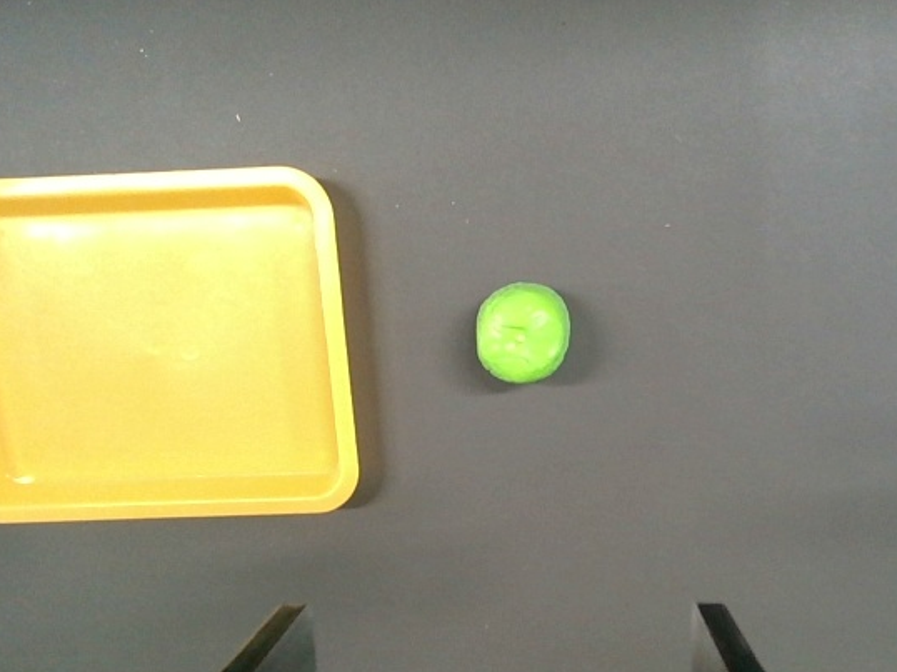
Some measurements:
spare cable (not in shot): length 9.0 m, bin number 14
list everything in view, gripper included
yellow tray, round green object, two gripper fingertips
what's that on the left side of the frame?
a yellow tray
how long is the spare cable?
The spare cable is 9.0 m long.
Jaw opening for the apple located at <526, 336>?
0.066 metres
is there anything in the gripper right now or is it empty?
The gripper is open and empty.
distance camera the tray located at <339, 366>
0.492 metres
